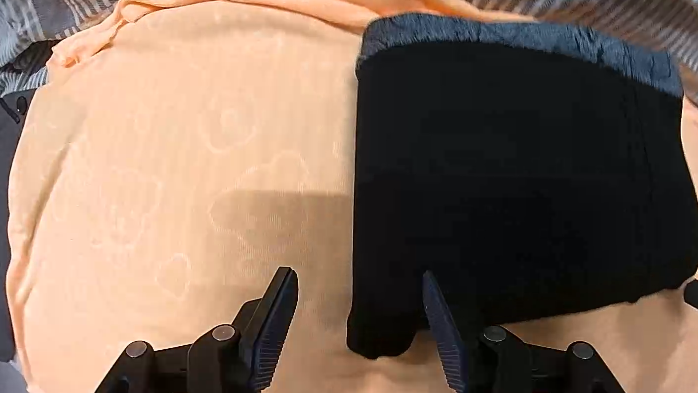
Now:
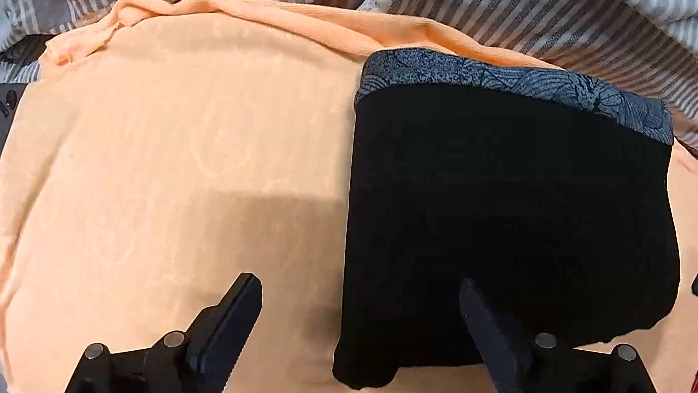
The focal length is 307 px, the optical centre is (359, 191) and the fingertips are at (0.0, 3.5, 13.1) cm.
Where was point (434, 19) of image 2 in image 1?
out of view
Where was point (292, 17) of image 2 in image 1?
out of view
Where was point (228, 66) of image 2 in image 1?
[230, 50]
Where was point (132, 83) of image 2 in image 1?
[139, 75]
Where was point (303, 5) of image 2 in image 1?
out of view
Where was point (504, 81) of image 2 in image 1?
[502, 35]
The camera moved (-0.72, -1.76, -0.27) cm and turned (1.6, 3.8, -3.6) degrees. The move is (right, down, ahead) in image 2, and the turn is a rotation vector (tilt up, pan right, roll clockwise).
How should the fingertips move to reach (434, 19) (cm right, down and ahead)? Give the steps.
Match in image 1: out of view, so can't triangulate
Depth ≈ 22.7 cm
Right of the camera ≈ 6.4 cm
Down from the camera ≈ -14.7 cm
From the fingertips = (right, down, depth) - fingertips = (6.4, -14.7, 22.7) - (0.0, 3.5, 13.1) = (6.4, -18.2, 9.6) cm
If I closed now, would that point be between the fingertips? no
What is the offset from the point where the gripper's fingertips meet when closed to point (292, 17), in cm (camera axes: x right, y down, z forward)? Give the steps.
Match in image 1: out of view, so can't triangulate
Depth ≈ 20.7 cm
Right of the camera ≈ -5.2 cm
Down from the camera ≈ -13.5 cm
From the fingertips = (right, down, depth) - fingertips = (-5.2, -13.5, 20.7) - (0.0, 3.5, 13.1) = (-5.2, -17.0, 7.6) cm
If I closed now, would that point be between the fingertips? no
